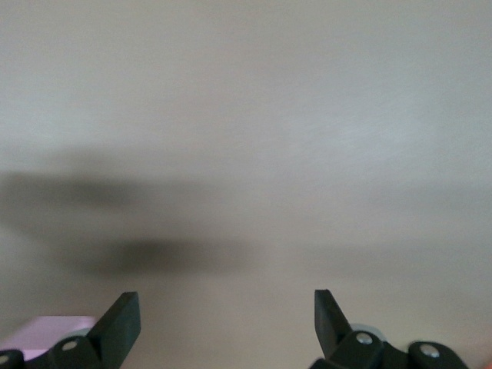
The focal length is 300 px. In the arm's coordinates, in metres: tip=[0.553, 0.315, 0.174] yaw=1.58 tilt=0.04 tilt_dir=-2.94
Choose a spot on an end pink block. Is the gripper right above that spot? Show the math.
End pink block: at (34, 338)
Where the gripper would land: (238, 226)
Offset right in the image ≈ -0.224 m
Offset up in the image ≈ -0.117 m
Image right, in the arm's axes = (cos(yaw), sin(yaw)) = (cos(1.58), sin(1.58)) = (-0.009, 1.000)
Image up, in the arm's axes = (-sin(yaw), cos(yaw)) = (-1.000, -0.009)
Move = offset right × image right + offset up × image up = -0.224 × (-0.009, 1.000) + (-0.117) × (-1.000, -0.009) = (0.119, -0.223) m
New position = tip + move = (0.553, 0.315) + (0.119, -0.223) = (0.672, 0.092) m
Length of the move = √(0.119² + (-0.223)²) = 0.253 m
Lined up (within 0.02 m)? 0.253 ≥ 0.02, so no
